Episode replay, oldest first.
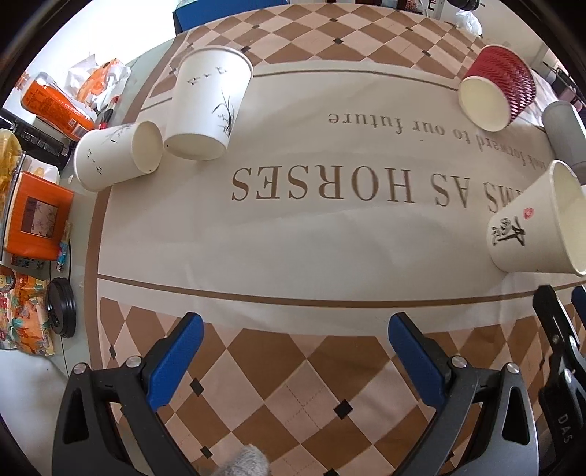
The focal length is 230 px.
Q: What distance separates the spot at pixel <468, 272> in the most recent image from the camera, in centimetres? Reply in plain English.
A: I'd say 13.8 centimeters.
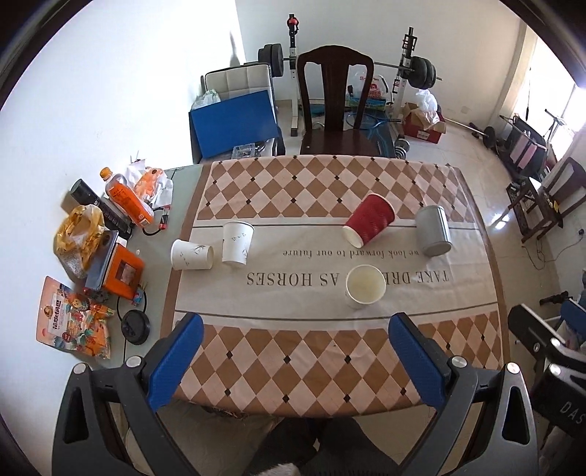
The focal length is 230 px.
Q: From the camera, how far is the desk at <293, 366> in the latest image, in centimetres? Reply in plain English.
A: Looks like 41.1 centimeters.
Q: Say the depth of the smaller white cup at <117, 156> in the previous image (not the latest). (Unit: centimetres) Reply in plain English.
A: It's roughly 14.6 centimeters from the lens.
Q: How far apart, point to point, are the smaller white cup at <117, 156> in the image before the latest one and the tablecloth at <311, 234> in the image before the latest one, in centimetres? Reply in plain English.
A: They're about 19.0 centimeters apart.
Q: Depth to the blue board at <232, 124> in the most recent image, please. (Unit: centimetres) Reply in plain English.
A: Maybe 106.1 centimeters.
